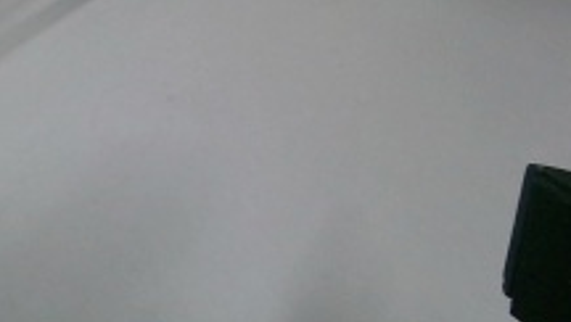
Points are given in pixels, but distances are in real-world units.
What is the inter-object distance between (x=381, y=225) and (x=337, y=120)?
0.04 m

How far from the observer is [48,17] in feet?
0.69

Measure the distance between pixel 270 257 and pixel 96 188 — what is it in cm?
5.4

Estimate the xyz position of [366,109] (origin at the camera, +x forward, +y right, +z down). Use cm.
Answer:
(21.9, 2.8, -1.9)

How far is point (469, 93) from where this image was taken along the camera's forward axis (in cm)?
24.0

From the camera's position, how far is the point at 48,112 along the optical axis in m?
0.18

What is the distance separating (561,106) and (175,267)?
17.5 cm

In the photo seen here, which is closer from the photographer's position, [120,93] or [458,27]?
[120,93]

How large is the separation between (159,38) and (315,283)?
114mm

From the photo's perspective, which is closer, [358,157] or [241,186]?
[241,186]

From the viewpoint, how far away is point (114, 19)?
21.8cm

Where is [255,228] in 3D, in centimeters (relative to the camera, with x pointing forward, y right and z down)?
(16.9, -0.9, 2.0)

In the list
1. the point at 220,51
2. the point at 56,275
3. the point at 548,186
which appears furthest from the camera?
the point at 220,51

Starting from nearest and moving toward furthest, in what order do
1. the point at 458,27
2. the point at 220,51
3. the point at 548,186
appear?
the point at 548,186 < the point at 220,51 < the point at 458,27

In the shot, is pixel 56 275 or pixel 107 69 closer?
pixel 56 275

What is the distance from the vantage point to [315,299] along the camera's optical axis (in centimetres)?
15.8

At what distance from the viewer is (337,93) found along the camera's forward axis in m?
0.22

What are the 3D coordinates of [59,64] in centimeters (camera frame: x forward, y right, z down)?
(19.3, -8.0, -3.5)

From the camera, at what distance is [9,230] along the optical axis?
14.5 cm

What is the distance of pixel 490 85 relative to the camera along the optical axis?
9.75 inches

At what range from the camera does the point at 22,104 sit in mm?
176

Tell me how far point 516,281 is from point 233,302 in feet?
0.25

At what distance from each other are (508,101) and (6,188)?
0.19 metres
